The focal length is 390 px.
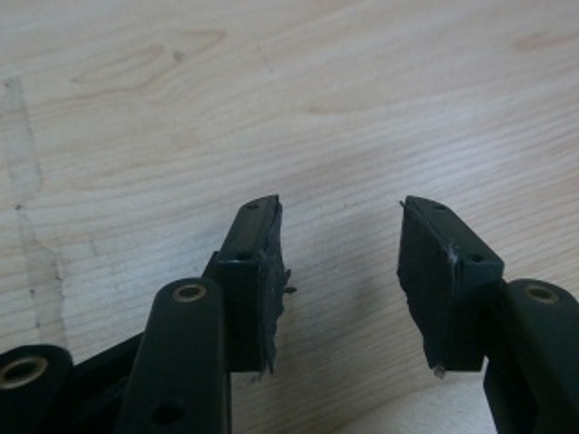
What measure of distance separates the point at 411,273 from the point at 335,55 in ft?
0.327

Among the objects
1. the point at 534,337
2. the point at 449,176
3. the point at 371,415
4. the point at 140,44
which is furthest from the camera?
the point at 140,44

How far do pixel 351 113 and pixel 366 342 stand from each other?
3.21 inches

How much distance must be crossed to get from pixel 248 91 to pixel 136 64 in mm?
47

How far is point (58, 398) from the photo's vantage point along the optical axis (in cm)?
5.5

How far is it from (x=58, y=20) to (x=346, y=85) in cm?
12.3

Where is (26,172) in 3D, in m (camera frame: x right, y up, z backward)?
(-0.089, 0.015, -0.135)

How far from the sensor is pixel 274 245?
0.090m

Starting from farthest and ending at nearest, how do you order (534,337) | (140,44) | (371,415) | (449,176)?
(140,44), (449,176), (371,415), (534,337)

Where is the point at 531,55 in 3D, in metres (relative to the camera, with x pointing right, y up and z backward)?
(0.099, 0.067, -0.156)

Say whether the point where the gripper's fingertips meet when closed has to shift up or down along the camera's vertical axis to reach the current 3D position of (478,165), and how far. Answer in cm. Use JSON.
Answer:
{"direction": "up", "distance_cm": 2.5}

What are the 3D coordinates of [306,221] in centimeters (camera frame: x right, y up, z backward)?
(0.6, -0.1, -12.6)

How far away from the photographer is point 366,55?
156 millimetres

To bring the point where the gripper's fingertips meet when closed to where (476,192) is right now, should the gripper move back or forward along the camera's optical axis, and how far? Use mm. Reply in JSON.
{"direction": "forward", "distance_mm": 18}

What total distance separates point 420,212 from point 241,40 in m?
0.111

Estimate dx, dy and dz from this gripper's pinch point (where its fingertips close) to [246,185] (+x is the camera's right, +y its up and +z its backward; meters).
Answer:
(-0.029, 0.017, -0.020)

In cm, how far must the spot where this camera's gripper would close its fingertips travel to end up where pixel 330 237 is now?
1.2

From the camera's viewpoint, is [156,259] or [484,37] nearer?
[156,259]

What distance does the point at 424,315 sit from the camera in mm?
86

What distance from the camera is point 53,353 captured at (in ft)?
0.201

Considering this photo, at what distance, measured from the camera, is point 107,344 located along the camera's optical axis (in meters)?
0.111

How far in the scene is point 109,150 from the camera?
0.454 feet

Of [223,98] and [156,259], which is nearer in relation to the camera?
[156,259]

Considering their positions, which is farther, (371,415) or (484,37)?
(484,37)

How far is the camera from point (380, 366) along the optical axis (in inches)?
4.24

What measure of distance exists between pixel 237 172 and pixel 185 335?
0.261 ft

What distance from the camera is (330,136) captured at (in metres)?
0.140
